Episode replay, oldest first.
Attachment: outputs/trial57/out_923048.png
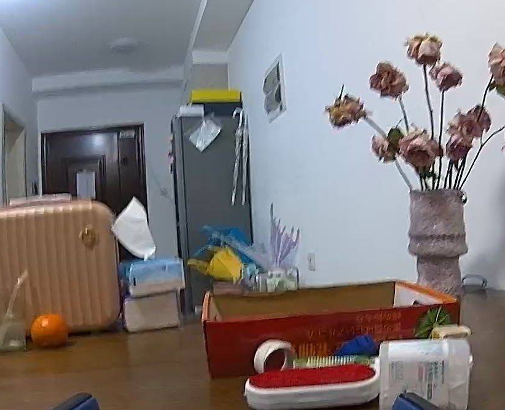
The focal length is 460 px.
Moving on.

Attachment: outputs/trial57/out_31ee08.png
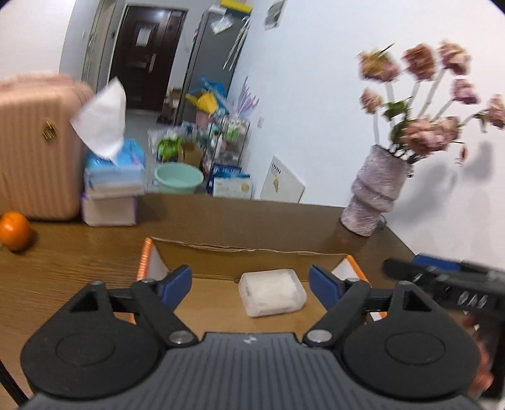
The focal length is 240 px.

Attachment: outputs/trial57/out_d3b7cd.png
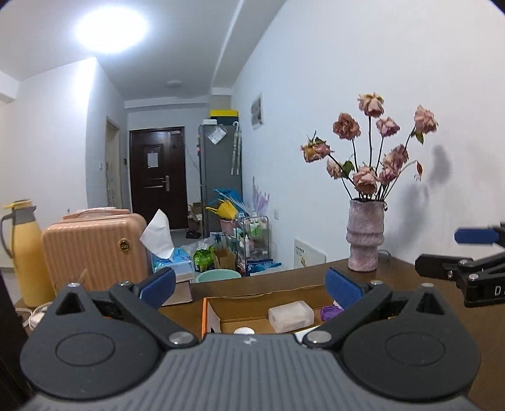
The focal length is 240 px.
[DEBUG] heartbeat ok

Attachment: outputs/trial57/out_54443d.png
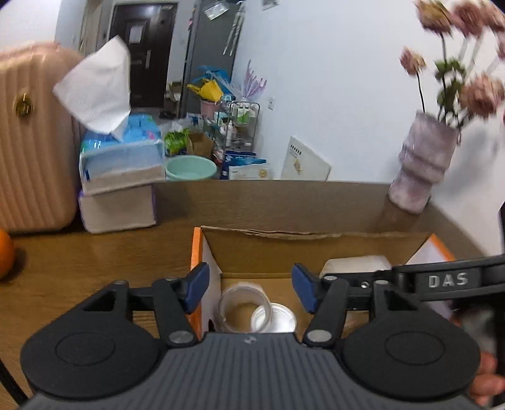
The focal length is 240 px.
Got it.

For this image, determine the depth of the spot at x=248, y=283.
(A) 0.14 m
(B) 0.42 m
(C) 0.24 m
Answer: C
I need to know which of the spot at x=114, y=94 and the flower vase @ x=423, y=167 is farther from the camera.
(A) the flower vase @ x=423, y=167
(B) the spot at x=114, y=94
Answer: A
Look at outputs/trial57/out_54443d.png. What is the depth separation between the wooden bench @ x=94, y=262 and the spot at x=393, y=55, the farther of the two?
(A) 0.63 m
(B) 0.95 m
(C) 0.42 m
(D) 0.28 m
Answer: C
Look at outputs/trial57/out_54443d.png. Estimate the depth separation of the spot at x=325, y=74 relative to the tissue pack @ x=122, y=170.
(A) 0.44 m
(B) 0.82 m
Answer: B
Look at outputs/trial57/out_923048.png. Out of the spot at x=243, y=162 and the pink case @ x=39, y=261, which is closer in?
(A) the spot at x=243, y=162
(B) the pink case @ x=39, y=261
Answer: B
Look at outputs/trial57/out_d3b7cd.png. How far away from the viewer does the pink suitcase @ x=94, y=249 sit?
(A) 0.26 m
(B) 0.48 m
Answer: B
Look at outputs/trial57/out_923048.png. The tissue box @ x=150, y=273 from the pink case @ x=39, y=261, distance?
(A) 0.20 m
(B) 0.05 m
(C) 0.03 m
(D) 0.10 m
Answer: A
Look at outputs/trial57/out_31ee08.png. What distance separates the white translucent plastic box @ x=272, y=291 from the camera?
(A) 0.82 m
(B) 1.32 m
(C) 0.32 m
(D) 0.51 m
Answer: C
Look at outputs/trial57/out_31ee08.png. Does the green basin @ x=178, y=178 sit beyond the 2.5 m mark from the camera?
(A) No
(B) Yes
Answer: A
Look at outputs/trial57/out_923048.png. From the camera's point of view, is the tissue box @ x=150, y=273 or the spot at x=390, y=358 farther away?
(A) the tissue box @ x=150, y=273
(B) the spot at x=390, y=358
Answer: A
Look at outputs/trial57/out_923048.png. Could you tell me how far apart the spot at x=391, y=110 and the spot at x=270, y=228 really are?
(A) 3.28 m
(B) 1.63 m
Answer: B
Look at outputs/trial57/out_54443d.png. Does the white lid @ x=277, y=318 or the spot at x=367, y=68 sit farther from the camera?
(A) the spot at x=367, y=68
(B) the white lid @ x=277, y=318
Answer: A
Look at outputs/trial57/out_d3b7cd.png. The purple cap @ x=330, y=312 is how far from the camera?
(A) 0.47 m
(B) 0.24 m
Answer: A
